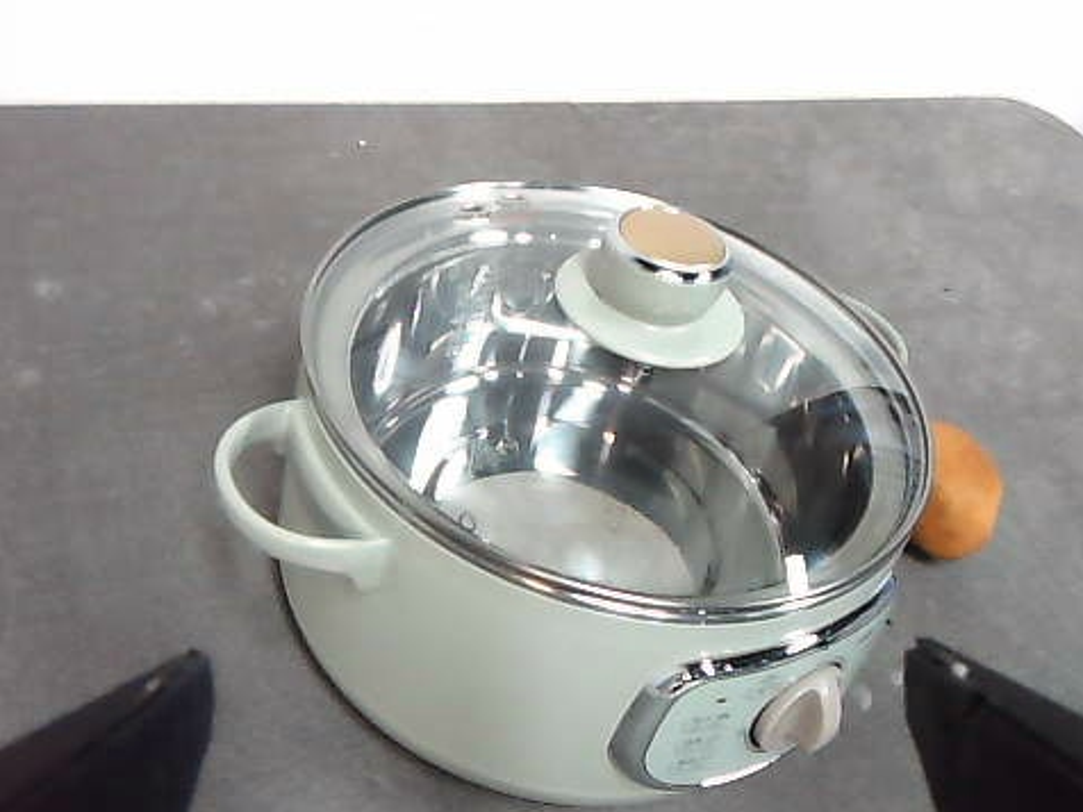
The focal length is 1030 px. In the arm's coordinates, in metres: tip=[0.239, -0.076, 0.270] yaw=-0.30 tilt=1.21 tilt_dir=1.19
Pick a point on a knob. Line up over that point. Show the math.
Knob: pixel (804, 713)
Spot straight below the gripper: below the picture
Gap right in the picture ≈ 0.118 m
Gap up in the picture ≈ 0.123 m
Picture right, in the arm's axes = (cos(yaw), sin(yaw)) = (cos(-0.30), sin(-0.30)) = (0.955, -0.296)
Picture up, in the arm's axes = (-sin(yaw), cos(yaw)) = (0.296, 0.955)
Move = gap right × picture right + gap up × picture up = 0.118 × (0.955, -0.296) + 0.123 × (0.296, 0.955) = (0.149, 0.083) m
Target = tip + move = (0.239, -0.076) + (0.149, 0.083) = (0.388, 0.007) m
Length of the move = √(0.149² + 0.083²) = 0.171 m
Already lined up (within 0.02 m)? 0.171 ≥ 0.02, so no
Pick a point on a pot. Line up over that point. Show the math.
Pot: pixel (606, 458)
Spot straight below the gripper: below the picture
Gap right in the picture ≈ 0.068 m
Gap up in the picture ≈ 0.298 m
Picture right, in the arm's axes = (cos(yaw), sin(yaw)) = (cos(-0.30), sin(-0.30)) = (0.955, -0.296)
Picture up, in the arm's axes = (-sin(yaw), cos(yaw)) = (0.296, 0.955)
Move = gap right × picture right + gap up × picture up = 0.068 × (0.955, -0.296) + 0.298 × (0.296, 0.955) = (0.153, 0.264) m
Target = tip + move = (0.239, -0.076) + (0.153, 0.264) = (0.392, 0.188) m
Length of the move = √(0.153² + 0.264²) = 0.305 m
Already lined up (within 0.02 m)? 0.305 ≥ 0.02, so no
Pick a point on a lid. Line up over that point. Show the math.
Lid: pixel (672, 462)
Spot straight below the gripper: below the picture
Gap right in the picture ≈ 0.096 m
Gap up in the picture ≈ 0.285 m
Picture right, in the arm's axes = (cos(yaw), sin(yaw)) = (cos(-0.30), sin(-0.30)) = (0.955, -0.296)
Picture up, in the arm's axes = (-sin(yaw), cos(yaw)) = (0.296, 0.955)
Move = gap right × picture right + gap up × picture up = 0.096 × (0.955, -0.296) + 0.285 × (0.296, 0.955) = (0.176, 0.244) m
Target = tip + move = (0.239, -0.076) + (0.176, 0.244) = (0.415, 0.168) m
Length of the move = √(0.176² + 0.244²) = 0.301 m
Already lined up (within 0.02 m)? 0.301 ≥ 0.02, so no
